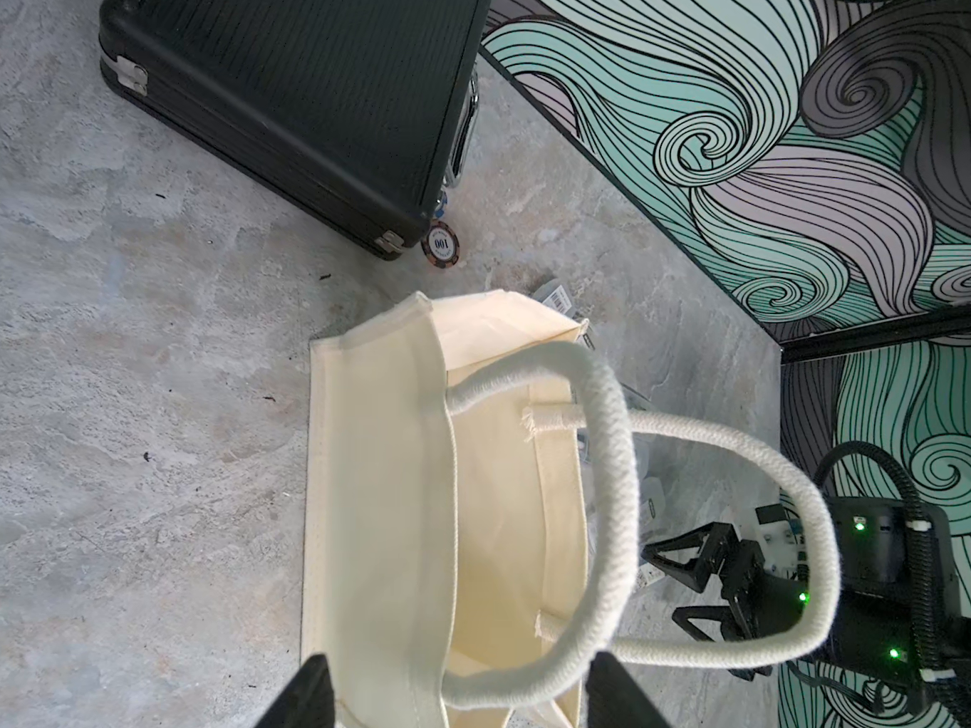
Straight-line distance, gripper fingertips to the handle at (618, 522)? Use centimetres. 5.5 cm
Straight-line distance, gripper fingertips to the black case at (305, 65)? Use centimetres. 34.9 cm
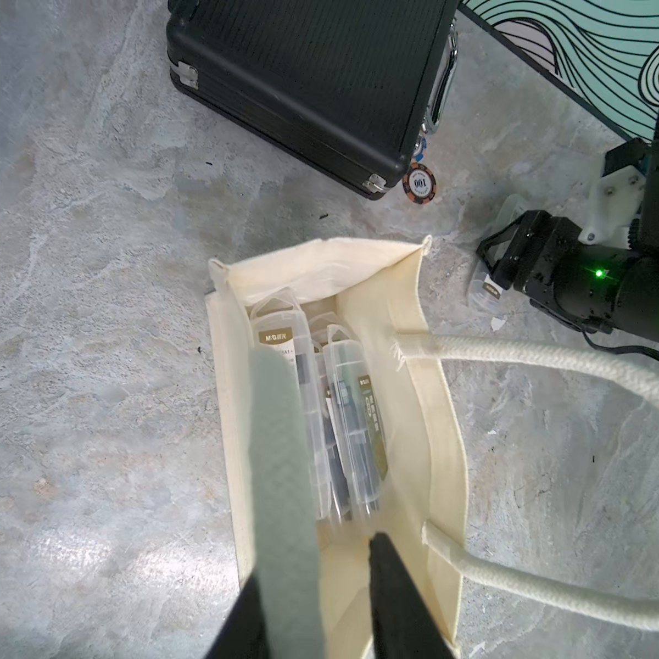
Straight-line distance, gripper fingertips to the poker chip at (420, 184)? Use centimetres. 37.9 cm
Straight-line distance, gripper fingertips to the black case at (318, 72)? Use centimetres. 33.1 cm
